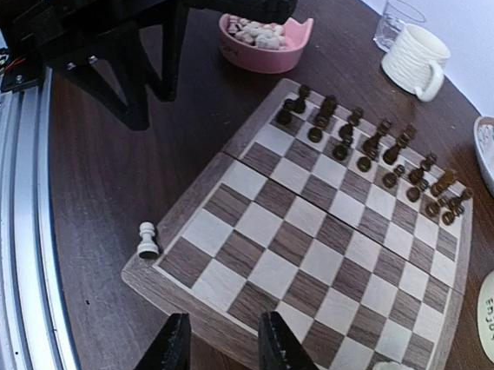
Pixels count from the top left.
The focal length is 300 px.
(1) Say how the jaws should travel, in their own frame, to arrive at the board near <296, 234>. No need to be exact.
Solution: 6 cm to the right, 6 cm down, 13 cm forward.
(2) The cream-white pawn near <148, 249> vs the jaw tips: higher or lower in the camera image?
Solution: Higher.
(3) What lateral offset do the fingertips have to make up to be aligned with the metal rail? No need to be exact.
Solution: 18 cm to the left.
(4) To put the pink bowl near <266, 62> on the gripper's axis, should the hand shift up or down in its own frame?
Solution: Up.
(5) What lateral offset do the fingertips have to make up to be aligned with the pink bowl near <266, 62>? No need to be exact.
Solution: 6 cm to the right.
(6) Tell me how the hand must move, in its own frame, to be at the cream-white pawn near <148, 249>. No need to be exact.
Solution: 6 cm to the left, 6 cm down, 11 cm forward.
